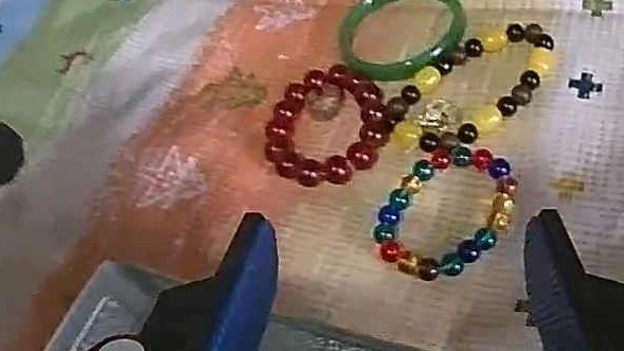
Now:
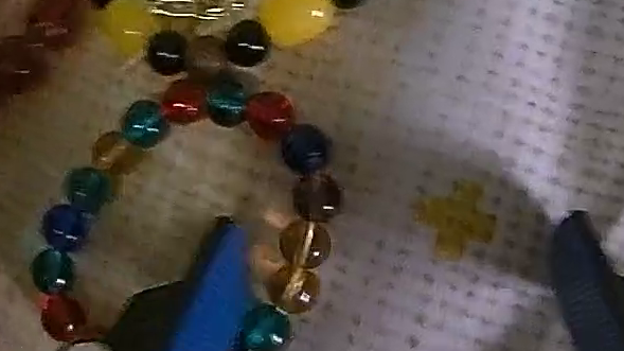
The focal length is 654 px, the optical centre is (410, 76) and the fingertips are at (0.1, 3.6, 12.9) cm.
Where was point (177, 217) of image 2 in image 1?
[440, 210]
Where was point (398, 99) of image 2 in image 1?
[535, 146]
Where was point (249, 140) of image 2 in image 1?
[472, 172]
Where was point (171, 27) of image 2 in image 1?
[428, 130]
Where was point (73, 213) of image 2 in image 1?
[393, 209]
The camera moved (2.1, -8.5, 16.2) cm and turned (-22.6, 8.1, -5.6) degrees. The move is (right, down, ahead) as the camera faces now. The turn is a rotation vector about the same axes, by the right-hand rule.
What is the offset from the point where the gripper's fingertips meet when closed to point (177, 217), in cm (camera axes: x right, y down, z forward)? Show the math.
In image 1: (440, 210)
Lens distortion: significant, but it mostly cancels in the depth
Without the rotation = (440, 210) rotated by (22.6, -8.1, 5.6) degrees = (346, -54)
Parallax in y = -54 − 217 = -271 px
Pixels from centre = -54 − 76 = -130 px
Depth = (focal length × move down − pixels from centre × move ahead) ÷ parallax = (654 × (-8.5) − (-130) × 16.2) ÷ (-271) = (-5559 − (-2106)) ÷ (-271) = -3453 ÷ (-271) = 12.7 cm
Right of the camera ≈ -4.8 cm
Down from the camera ≈ 2.9 cm
From the fingertips = (right, down, depth) − fingertips = (-4.8, 2.9, 12.7) − (0.1, 3.6, 12.9) = (-4.9, -0.7, -0.2) cm
If I closed now, would that point be between the fingertips? maybe
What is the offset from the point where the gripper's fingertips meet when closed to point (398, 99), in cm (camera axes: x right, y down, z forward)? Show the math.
In image 1: (535, 146)
Lens distortion: small
Without the rotation = (535, 146) rotated by (22.6, -8.1, 5.6) degrees = (448, -109)
Parallax in y = -109 − 99 = -208 px
Pixels from centre = -109 − 76 = -185 px
Depth = (focal length × move down − pixels from centre × move ahead) ÷ parallax = (654 × (-8.5) − (-185) × 16.2) ÷ (-208) = (-5559 − (-2997)) ÷ (-208) = -2562 ÷ (-208) = 12.3 cm
Right of the camera = (x − centre x) × depth ÷ focal length = (398 − 410) × 12.3 ÷ 654 = -0.2 cm
Down from the camera = (y − centre y) × depth ÷ focal length = (99 − 76) × 12.3 ÷ 654 = 0.4 cm
From the fingertips = (right, down, depth) − fingertips = (-0.2, 0.4, 12.3) − (0.1, 3.6, 12.9) = (-0.3, -3.2, -0.6) cm
If I closed now, would that point be between the fingertips? no
